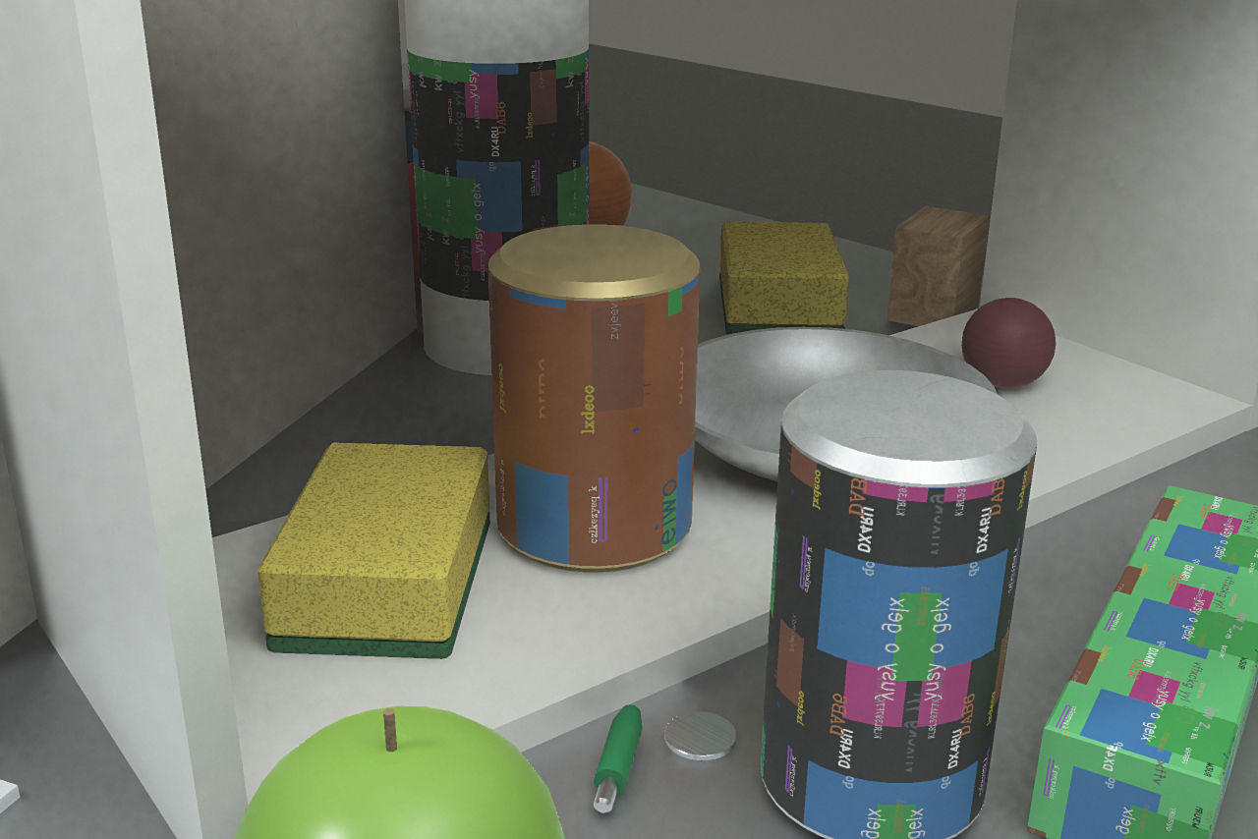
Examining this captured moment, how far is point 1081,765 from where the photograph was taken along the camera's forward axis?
376mm

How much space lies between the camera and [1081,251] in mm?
692

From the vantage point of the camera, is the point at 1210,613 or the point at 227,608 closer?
the point at 1210,613

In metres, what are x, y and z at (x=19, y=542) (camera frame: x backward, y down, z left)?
(-0.475, 0.043, 0.210)

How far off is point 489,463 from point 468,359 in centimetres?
13.0

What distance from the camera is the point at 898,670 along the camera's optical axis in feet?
1.16

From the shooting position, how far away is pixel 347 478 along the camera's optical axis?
0.49 meters

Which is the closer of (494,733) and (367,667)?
(494,733)

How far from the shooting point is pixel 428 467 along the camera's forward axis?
499mm

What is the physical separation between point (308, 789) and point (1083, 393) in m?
0.46

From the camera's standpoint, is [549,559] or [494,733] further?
[549,559]

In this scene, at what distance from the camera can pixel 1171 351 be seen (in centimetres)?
66.5

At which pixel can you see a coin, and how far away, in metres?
[700,736], 0.428 metres

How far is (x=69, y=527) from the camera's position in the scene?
1.321ft

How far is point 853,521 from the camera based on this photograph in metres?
0.34

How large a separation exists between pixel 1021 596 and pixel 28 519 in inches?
13.71

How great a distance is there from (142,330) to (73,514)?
113mm

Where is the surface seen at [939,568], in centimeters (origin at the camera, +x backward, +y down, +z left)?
(-34.2, 3.7, -7.7)

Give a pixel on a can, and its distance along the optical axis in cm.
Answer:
[891, 601], 34.7 cm
